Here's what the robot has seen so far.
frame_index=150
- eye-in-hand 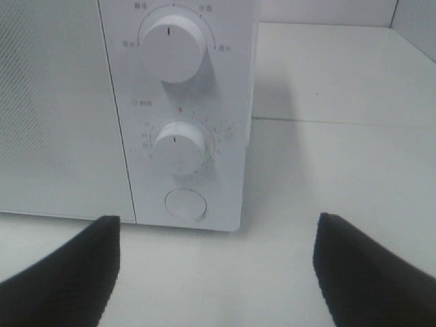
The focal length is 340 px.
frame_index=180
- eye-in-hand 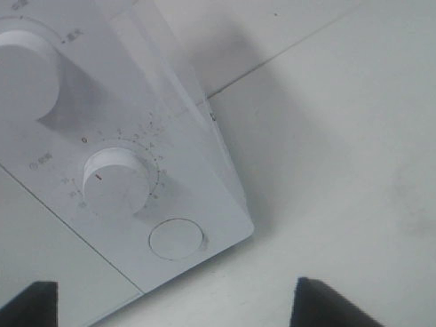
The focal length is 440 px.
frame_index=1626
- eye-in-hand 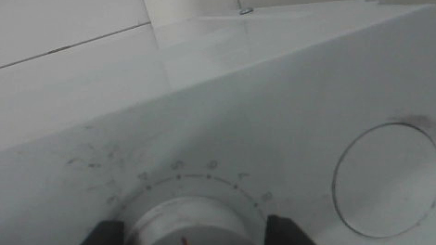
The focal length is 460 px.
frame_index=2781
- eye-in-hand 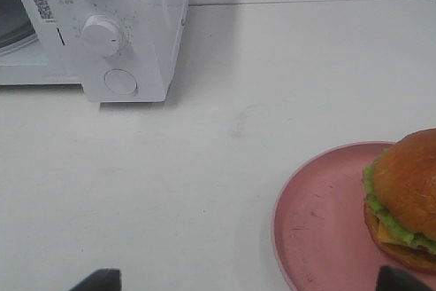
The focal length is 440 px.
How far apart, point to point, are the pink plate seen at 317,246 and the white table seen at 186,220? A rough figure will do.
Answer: about 0.13 metres
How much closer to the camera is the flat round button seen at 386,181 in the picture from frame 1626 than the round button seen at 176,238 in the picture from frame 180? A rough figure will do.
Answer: 0.15 metres
